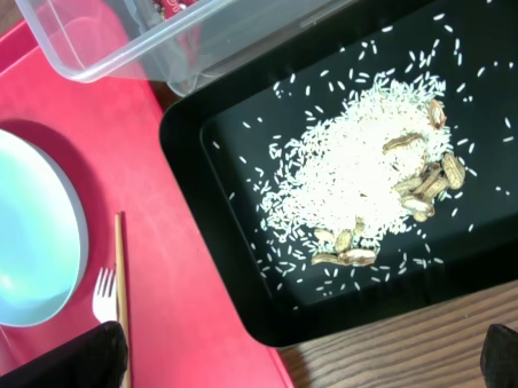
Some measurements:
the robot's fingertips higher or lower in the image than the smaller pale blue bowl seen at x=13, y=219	lower
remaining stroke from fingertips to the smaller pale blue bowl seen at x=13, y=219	231 millimetres
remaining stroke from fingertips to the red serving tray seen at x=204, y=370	166 millimetres
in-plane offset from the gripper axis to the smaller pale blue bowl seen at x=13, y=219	271 millimetres to the left / 82 millimetres down
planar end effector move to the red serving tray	89 millimetres to the left / 200 millimetres down
